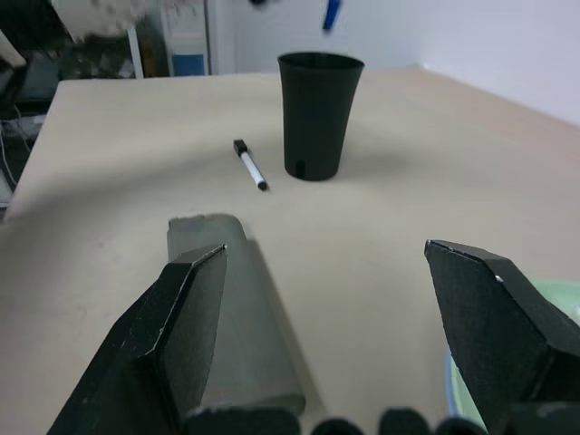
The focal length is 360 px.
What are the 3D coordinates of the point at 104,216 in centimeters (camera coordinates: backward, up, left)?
(-30.1, 0.1, 15.3)

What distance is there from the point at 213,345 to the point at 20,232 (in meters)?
0.27

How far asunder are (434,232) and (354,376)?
0.532 feet

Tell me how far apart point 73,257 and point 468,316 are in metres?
0.27

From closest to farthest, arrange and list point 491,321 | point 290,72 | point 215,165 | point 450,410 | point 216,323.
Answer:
point 491,321 < point 216,323 < point 450,410 < point 290,72 < point 215,165

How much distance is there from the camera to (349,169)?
389 mm

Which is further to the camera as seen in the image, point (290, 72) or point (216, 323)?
point (290, 72)

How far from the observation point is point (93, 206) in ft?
1.03

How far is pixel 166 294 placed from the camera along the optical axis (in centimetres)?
7.0

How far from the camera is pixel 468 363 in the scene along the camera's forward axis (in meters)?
0.08

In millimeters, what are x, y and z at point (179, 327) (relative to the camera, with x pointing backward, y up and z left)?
(-67, -21, 20)

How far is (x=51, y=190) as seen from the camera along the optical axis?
32.9 cm

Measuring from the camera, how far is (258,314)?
0.669 feet

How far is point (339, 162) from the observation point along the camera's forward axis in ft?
1.20

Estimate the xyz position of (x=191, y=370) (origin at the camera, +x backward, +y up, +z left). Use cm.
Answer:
(-7.2, -3.1, 1.9)

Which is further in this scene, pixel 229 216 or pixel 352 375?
pixel 229 216

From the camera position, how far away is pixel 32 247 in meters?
0.27

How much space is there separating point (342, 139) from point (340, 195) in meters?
0.05

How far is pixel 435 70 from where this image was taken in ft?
2.60

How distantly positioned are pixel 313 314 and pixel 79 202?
23.3 cm

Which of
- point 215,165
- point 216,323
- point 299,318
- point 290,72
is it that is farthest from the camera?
point 215,165

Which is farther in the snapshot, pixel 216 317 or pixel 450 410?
pixel 450 410
